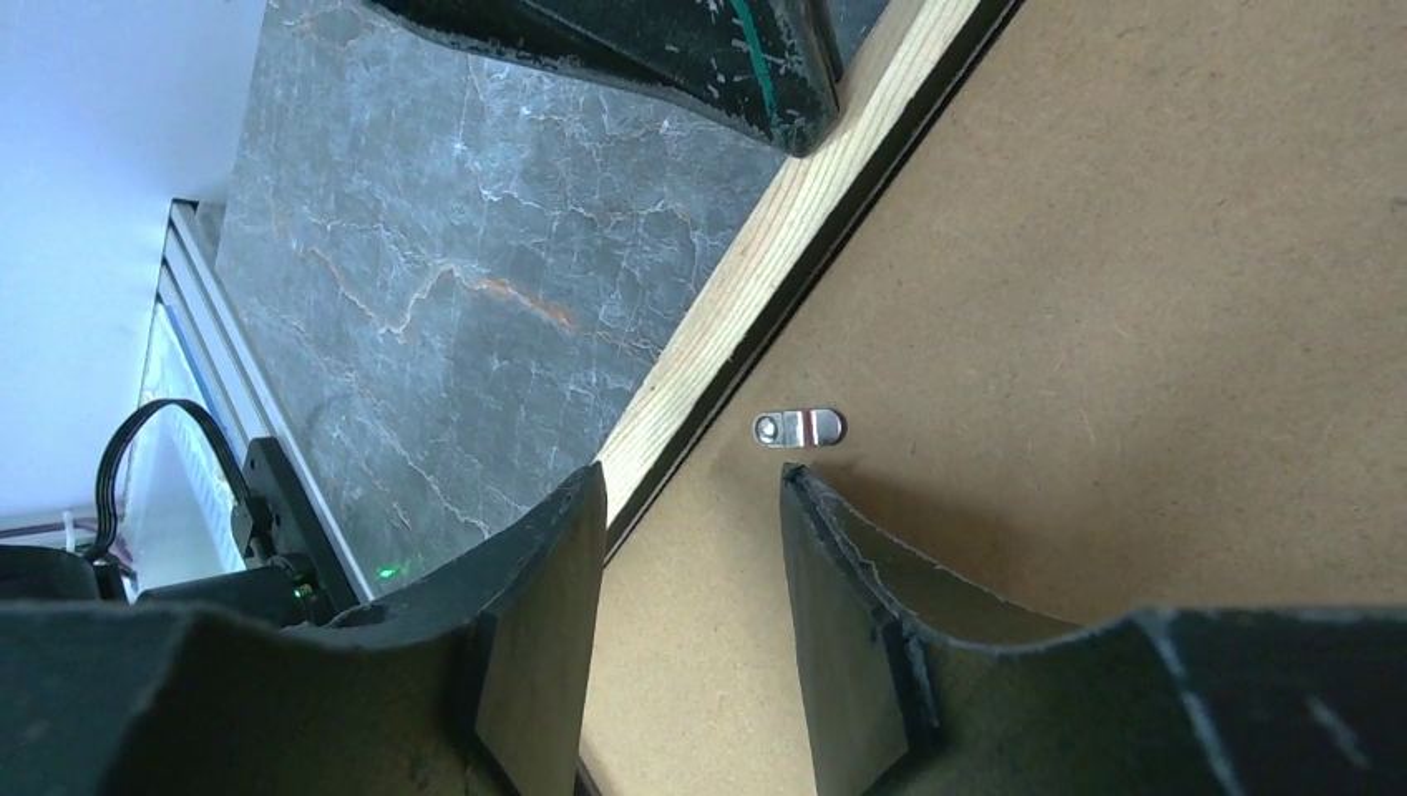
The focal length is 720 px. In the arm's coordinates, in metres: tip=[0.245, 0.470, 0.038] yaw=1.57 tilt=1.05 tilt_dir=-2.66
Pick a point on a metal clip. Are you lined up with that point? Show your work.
Metal clip: at (793, 427)
Spot straight below the gripper: (743, 473)
Offset right in the picture ≈ 0.014 m
Offset up in the picture ≈ 0.011 m
Picture right, in the arm's axes = (cos(yaw), sin(yaw)) = (cos(1.57), sin(1.57)) = (0.001, 1.000)
Picture up, in the arm's axes = (-sin(yaw), cos(yaw)) = (-1.000, 0.001)
Move = offset right × picture right + offset up × picture up = 0.014 × (0.001, 1.000) + 0.011 × (-1.000, 0.001) = (-0.011, 0.014) m
Target = tip + move = (0.245, 0.470) + (-0.011, 0.014) = (0.234, 0.484) m
Length of the move = √((-0.011)² + 0.014²) = 0.018 m
Lined up (within 0.02 m)? 0.018 < 0.02, so yes
